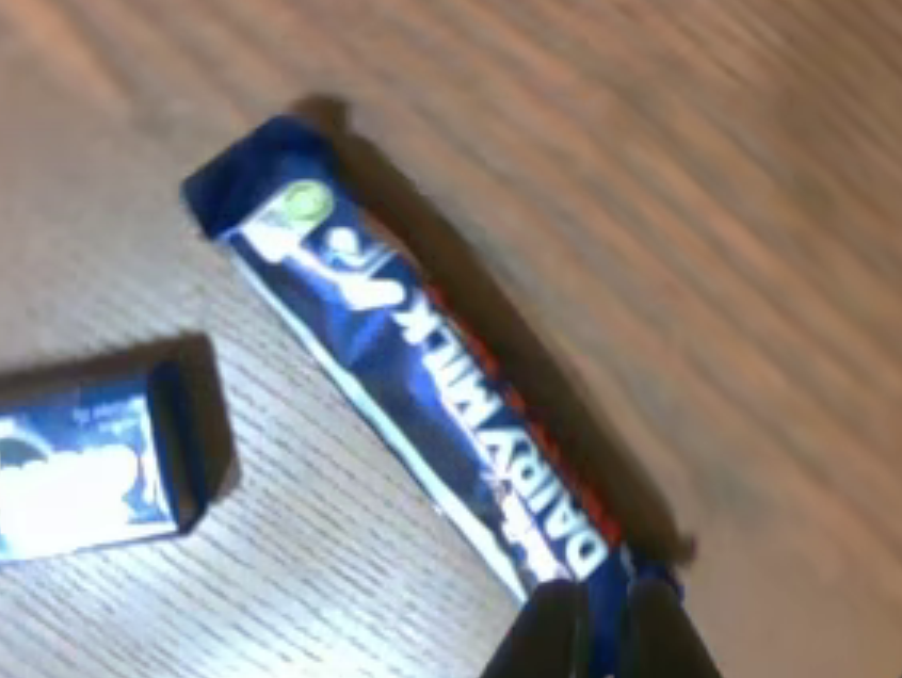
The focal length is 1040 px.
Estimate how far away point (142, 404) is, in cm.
22.9
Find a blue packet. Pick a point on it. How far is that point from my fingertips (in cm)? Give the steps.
Where the fingertips would meet: at (586, 635), depth ≈ 9.5 cm
Blue packet: at (315, 251), depth ≈ 22.7 cm
Forward = object depth - fingertip depth = 22.7 - 9.5 = 13.2 cm
Right of the fingertips ≈ -6.0 cm
Down from the fingertips ≈ -3.7 cm
Straight-line distance = sqrt(forward^2 + right^2 + down^2) = sqrt(13.2^2 + (-6.0)^2 + (-3.7)^2) = 15.0 cm
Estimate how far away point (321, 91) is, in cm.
24.5
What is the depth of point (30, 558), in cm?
23.3
